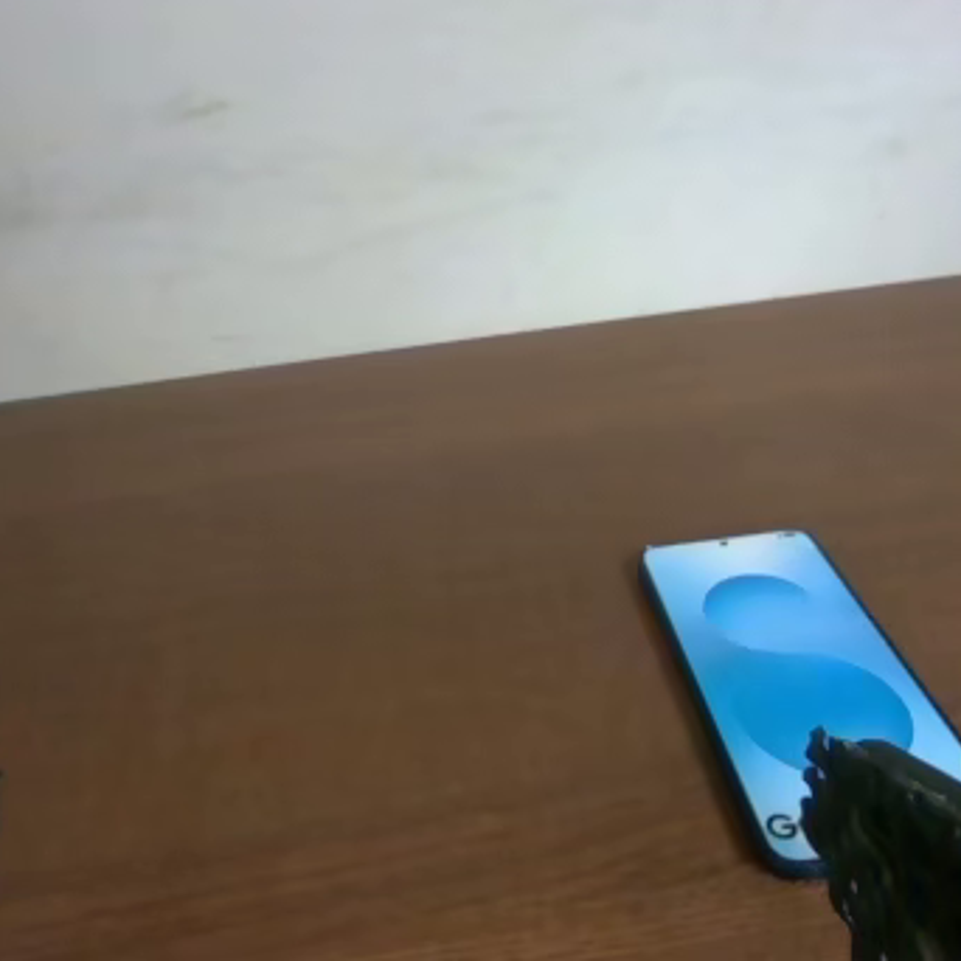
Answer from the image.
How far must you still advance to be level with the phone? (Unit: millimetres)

198 millimeters.

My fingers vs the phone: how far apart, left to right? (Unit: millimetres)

Right: 139 millimeters.

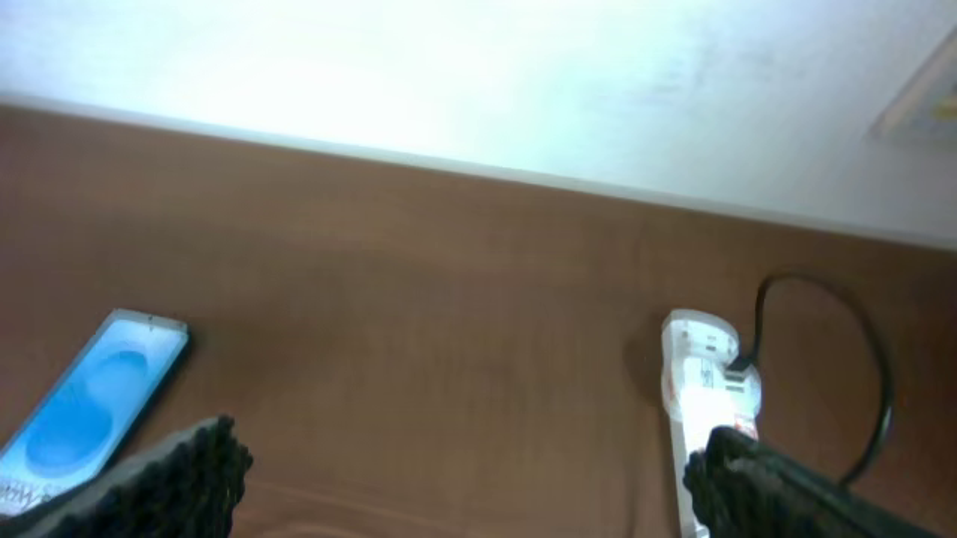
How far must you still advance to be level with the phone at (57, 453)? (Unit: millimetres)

187 millimeters.

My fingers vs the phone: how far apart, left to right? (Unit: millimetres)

Left: 303 millimeters.

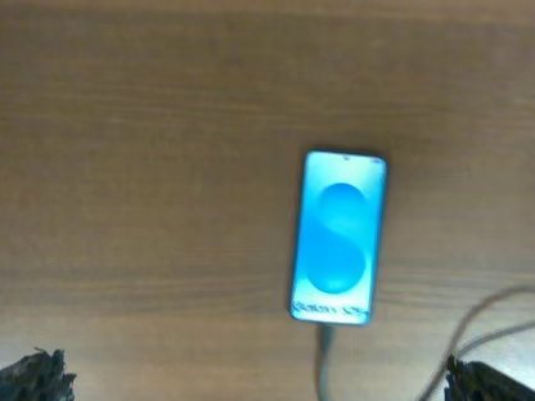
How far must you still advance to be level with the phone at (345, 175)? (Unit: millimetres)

295 millimeters.

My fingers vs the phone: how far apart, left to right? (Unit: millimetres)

Right: 72 millimeters.

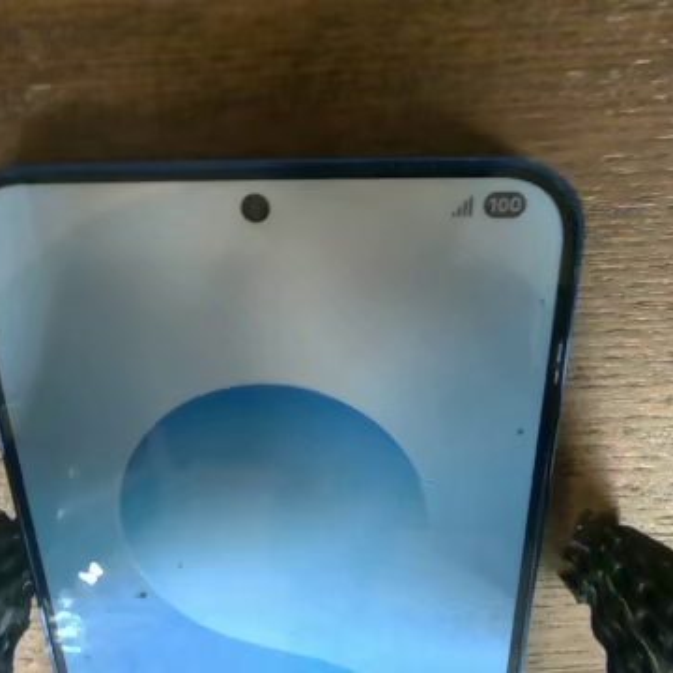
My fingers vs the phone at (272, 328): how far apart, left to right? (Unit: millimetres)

Left: 5 millimeters.

